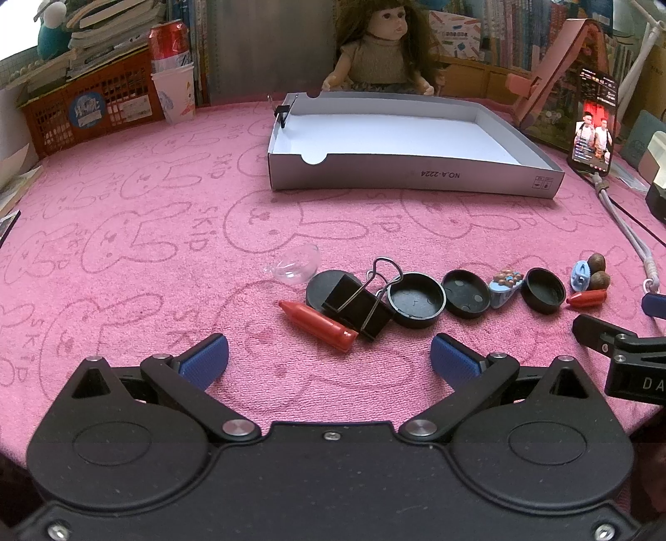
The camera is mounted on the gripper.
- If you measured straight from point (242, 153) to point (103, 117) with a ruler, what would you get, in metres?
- 0.404 m
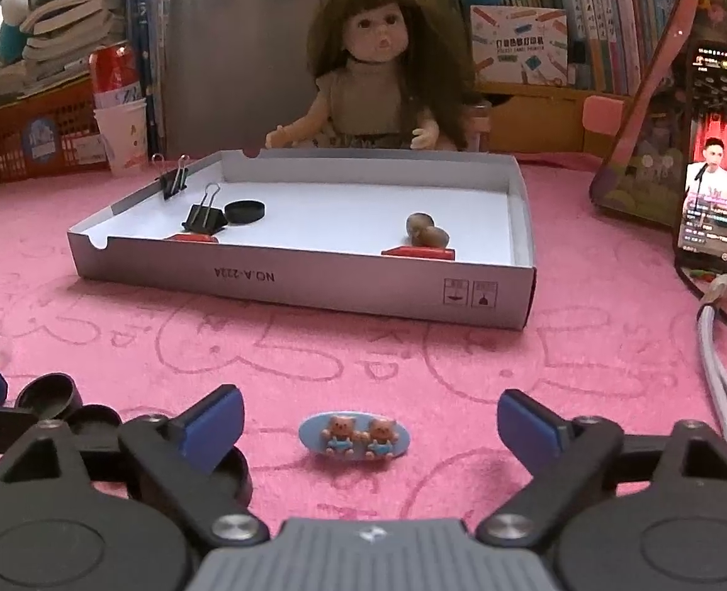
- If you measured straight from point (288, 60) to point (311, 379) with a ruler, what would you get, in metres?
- 0.473 m
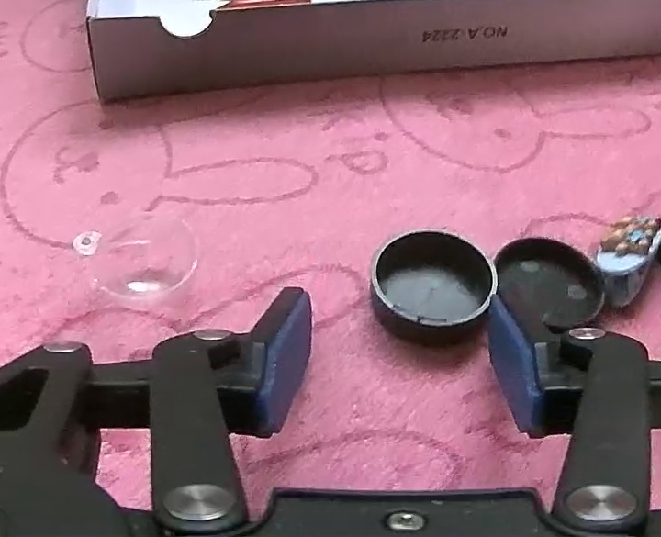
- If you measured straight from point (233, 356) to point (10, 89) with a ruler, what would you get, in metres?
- 0.205 m
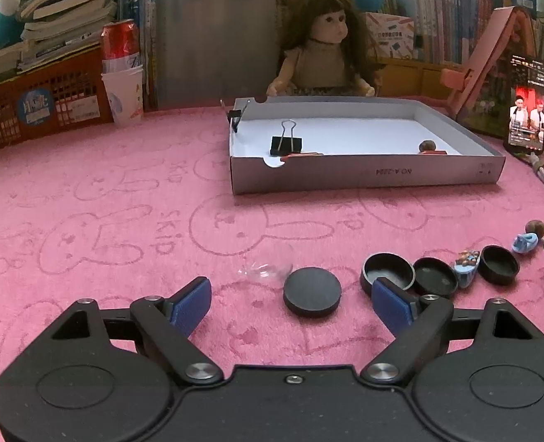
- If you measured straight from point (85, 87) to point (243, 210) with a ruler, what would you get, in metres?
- 0.455 m
